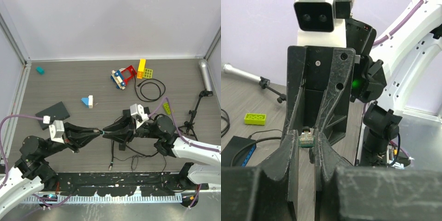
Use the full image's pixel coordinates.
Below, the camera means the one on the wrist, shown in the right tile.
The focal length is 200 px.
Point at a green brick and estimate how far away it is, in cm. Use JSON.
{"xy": [254, 118], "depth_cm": 62.9}
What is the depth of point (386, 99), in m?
0.488
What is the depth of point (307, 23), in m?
0.220
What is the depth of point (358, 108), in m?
0.780
